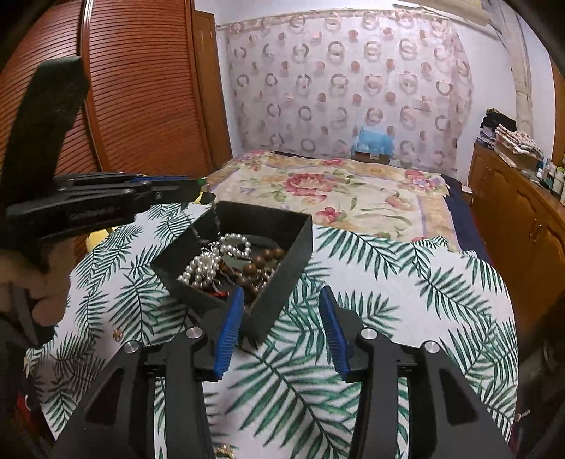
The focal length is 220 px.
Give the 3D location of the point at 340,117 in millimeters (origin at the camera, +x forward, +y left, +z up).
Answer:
(1683, -533, 1082)

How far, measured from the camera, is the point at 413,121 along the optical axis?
140.9 centimetres

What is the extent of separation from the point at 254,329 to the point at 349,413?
10.4 cm

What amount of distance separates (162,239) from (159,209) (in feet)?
0.420

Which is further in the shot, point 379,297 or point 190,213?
point 190,213

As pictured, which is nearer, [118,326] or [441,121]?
[118,326]

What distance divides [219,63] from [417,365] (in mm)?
2569

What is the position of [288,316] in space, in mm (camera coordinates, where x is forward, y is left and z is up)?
(199, -7, -75)

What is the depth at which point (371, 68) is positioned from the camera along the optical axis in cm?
129.3

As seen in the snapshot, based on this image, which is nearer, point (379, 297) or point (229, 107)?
point (379, 297)

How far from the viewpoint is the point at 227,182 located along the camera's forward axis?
1.101m

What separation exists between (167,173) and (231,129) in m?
1.403

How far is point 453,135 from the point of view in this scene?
4.167ft

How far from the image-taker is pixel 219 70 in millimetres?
1707

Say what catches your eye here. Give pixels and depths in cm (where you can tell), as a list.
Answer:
- black open box (282,244)
- floral bed (336,190): 100.3 cm
- palm-leaf cloth (388,282): 21.3 cm
- white pearl strand (211,264)

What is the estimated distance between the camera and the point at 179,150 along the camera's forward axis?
42.52 inches

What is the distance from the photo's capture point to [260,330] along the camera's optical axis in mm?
167

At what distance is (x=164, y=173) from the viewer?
102.8 centimetres
